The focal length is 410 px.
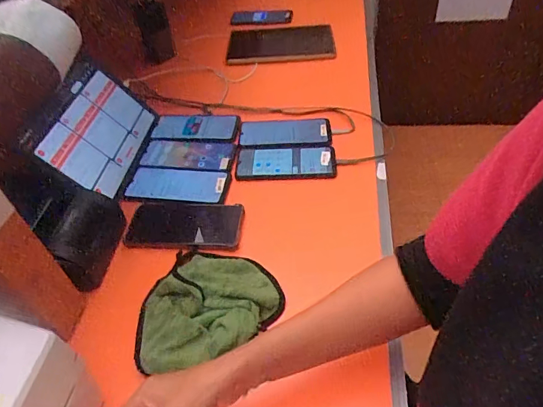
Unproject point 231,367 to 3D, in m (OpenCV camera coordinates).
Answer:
(-0.035, 0.148, 0.369)

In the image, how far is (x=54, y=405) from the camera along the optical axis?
34.9cm

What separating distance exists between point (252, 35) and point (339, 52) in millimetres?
288

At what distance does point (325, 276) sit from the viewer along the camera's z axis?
66.7cm

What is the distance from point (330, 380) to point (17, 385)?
12.71 inches

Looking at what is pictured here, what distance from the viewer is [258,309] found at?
490mm

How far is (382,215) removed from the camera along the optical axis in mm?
665

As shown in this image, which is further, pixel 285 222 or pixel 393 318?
pixel 285 222

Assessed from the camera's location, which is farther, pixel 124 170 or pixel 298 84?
pixel 298 84

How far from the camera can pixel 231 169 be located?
0.695 m

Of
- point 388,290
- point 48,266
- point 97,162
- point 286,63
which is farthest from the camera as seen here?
point 286,63

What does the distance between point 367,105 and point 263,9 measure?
41.5 centimetres

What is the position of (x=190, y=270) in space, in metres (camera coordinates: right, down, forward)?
(-0.103, 0.085, 0.526)

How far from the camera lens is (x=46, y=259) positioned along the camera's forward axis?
45.5cm

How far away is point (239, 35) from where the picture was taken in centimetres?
112.2

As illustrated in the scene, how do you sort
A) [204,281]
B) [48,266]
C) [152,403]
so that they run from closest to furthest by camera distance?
[152,403]
[48,266]
[204,281]

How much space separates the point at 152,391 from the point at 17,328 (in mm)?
126

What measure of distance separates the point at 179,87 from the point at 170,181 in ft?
1.464

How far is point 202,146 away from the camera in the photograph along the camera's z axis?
74.9 centimetres

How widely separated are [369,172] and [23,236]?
19.41 inches

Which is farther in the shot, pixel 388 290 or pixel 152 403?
pixel 388 290

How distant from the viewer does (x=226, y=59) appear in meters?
0.955

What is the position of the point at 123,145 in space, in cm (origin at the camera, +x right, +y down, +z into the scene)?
(-25.5, -10.0, 70.9)
